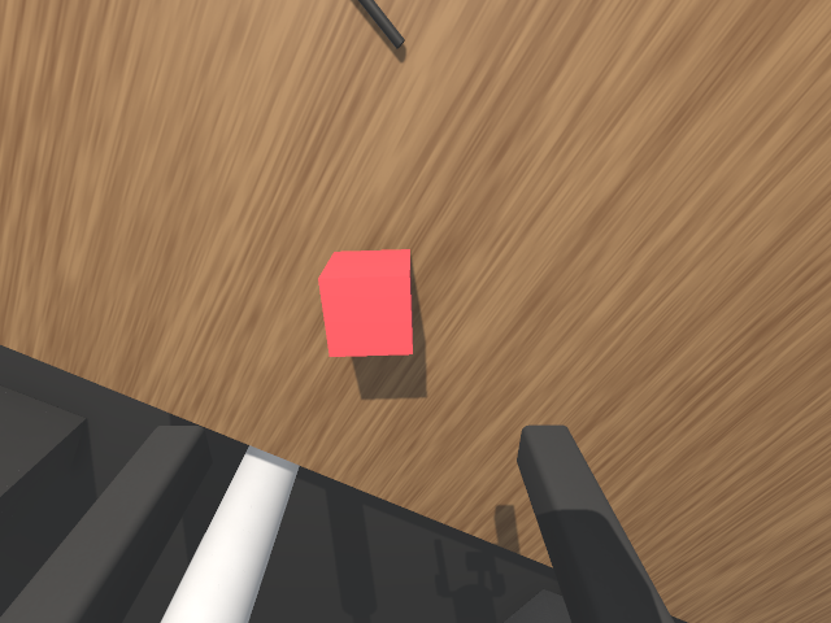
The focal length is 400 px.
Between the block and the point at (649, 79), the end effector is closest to the block.
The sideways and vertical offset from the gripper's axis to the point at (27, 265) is 210 millimetres left and 11 millimetres up.
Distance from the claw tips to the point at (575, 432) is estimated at 226 millimetres.
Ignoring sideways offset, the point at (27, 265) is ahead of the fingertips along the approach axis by 141 millimetres.
